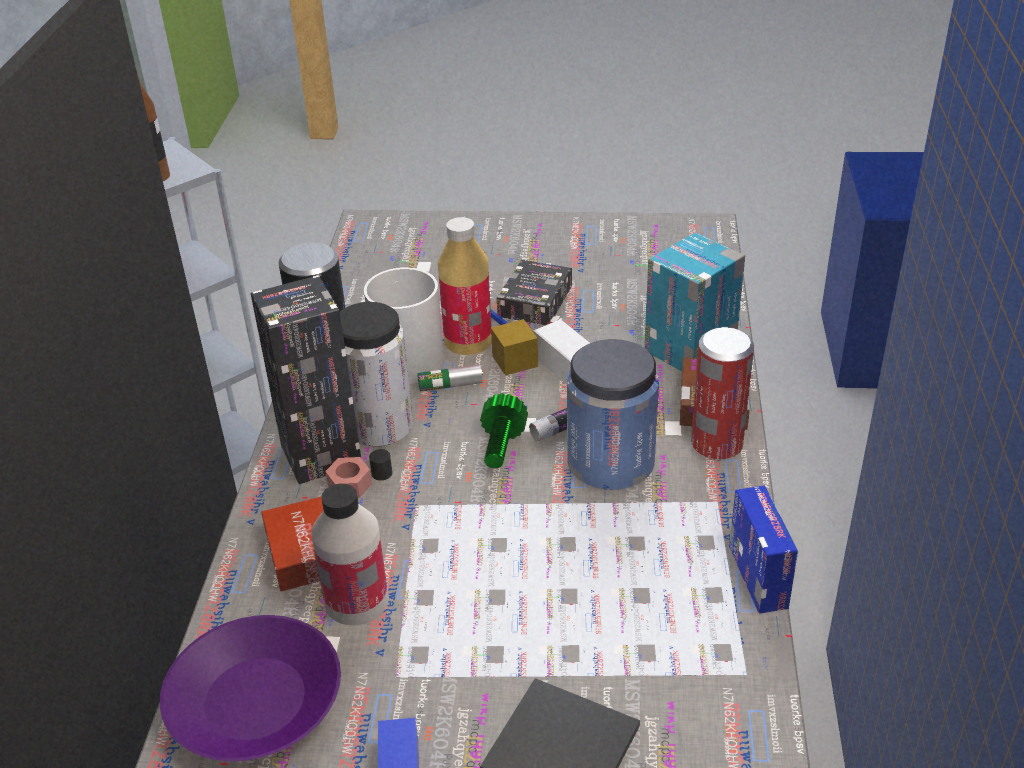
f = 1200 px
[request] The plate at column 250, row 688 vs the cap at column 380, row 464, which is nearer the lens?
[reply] the plate
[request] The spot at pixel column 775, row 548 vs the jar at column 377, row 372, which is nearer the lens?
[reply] the spot at pixel column 775, row 548
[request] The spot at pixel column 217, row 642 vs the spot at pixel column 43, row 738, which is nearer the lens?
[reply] the spot at pixel column 217, row 642
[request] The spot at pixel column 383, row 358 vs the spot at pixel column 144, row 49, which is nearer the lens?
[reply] the spot at pixel column 383, row 358
